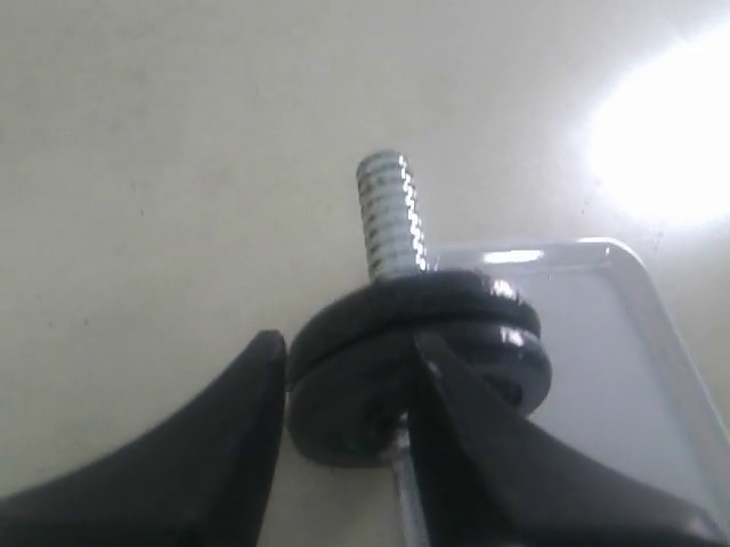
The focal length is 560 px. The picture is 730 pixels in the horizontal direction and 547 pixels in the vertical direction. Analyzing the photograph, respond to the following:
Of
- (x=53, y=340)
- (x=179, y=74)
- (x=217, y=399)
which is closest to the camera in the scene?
(x=217, y=399)

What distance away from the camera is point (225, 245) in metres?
0.24

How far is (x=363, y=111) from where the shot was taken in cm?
31.9

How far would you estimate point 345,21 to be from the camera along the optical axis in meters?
0.35

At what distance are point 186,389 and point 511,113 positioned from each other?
277 millimetres

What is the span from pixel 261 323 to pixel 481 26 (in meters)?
0.30

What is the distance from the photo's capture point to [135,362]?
0.674ft

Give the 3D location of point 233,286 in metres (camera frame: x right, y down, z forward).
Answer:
(-0.054, 0.016, 0.234)

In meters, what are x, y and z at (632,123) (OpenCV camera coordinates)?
(0.209, -0.097, 0.439)

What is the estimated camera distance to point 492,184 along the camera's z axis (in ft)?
1.10

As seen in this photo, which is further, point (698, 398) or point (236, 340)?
point (698, 398)

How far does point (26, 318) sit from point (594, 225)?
0.31m

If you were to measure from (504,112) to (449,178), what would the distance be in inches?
3.41

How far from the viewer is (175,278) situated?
0.23 metres

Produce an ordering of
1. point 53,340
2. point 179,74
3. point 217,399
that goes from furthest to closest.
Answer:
1. point 179,74
2. point 53,340
3. point 217,399

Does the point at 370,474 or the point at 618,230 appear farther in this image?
the point at 618,230

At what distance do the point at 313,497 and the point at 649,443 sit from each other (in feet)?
0.60

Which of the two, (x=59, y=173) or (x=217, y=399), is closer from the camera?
(x=217, y=399)

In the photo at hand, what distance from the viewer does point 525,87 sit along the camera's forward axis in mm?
401

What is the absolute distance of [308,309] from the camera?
0.24 metres

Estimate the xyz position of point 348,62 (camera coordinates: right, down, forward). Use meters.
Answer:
(-0.009, -0.110, 0.334)

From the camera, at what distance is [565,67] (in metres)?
0.44

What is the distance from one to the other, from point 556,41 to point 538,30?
0.02 meters
